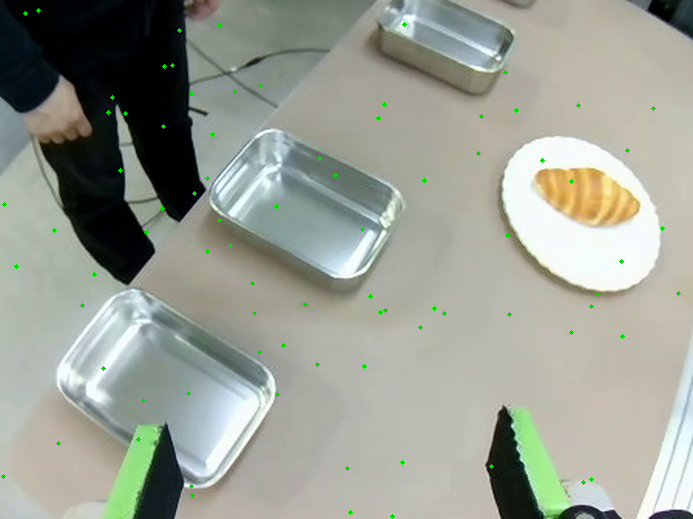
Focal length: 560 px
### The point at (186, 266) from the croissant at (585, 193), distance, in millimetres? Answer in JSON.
{"estimate_mm": 478}

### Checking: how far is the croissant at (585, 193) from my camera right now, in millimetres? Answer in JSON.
{"estimate_mm": 644}

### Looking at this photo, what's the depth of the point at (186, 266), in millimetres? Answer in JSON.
{"estimate_mm": 583}

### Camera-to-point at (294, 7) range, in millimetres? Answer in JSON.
{"estimate_mm": 2125}

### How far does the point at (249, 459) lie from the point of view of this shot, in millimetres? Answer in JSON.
{"estimate_mm": 497}

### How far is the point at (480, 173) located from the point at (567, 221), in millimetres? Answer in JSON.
{"estimate_mm": 123}

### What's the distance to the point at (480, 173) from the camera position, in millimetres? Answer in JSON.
{"estimate_mm": 682}

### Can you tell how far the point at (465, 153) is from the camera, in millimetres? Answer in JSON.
{"estimate_mm": 695}

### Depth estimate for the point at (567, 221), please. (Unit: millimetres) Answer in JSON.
{"estimate_mm": 653}

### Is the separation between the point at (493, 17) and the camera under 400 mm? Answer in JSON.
{"estimate": false}

